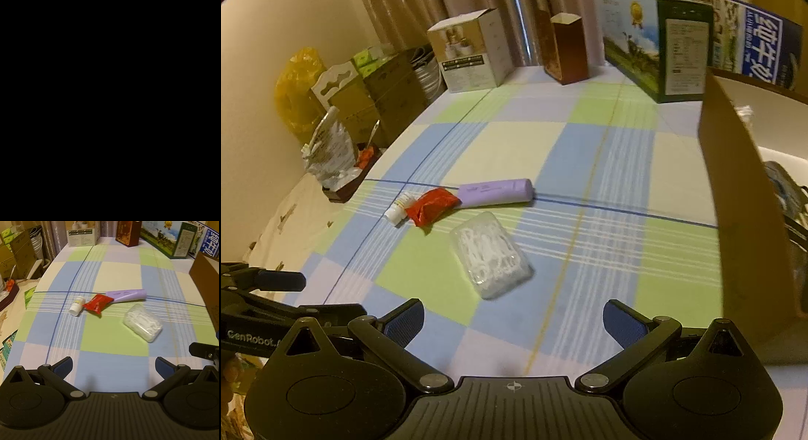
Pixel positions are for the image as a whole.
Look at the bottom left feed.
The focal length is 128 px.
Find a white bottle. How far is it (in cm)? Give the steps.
Position in the image: (77, 306)
Opposite edges: (72, 315), (82, 296)
Size in the image = sqrt((82 - 72)**2 + (315 - 296)**2) = 21 px
True size ~ 5.2 cm
Distance from the camera = focal length * true size / size in the image = 128 * 5.2 / 21 = 31.7 cm
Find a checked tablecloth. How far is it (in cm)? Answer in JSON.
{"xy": [114, 338], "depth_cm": 28.1}
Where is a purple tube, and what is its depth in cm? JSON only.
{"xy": [128, 295], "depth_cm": 32.9}
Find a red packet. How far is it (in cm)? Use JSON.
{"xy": [99, 303], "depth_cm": 29.7}
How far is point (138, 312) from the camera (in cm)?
29.1
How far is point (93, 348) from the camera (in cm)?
26.5
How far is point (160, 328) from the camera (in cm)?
27.7
